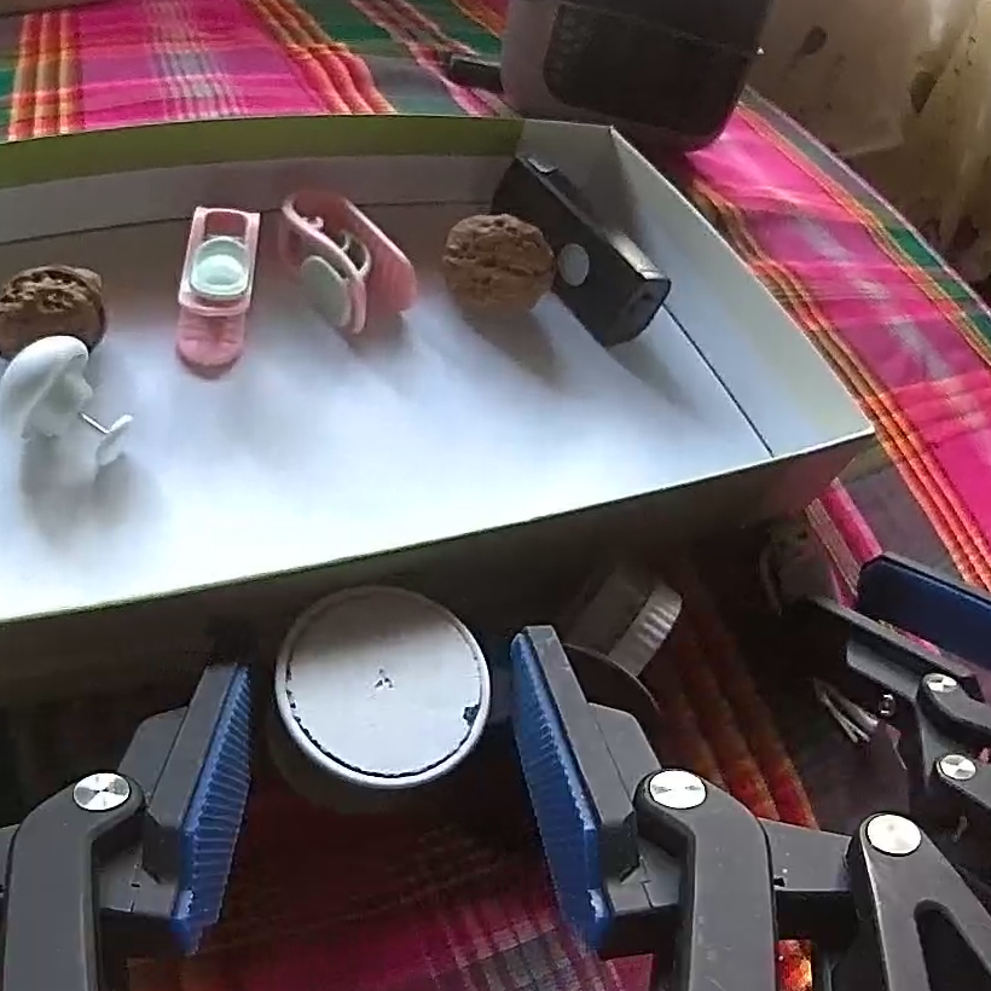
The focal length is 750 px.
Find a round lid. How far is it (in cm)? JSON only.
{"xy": [382, 685], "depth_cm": 11.2}
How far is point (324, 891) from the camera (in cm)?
11.6
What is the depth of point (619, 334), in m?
0.215
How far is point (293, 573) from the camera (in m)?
0.113
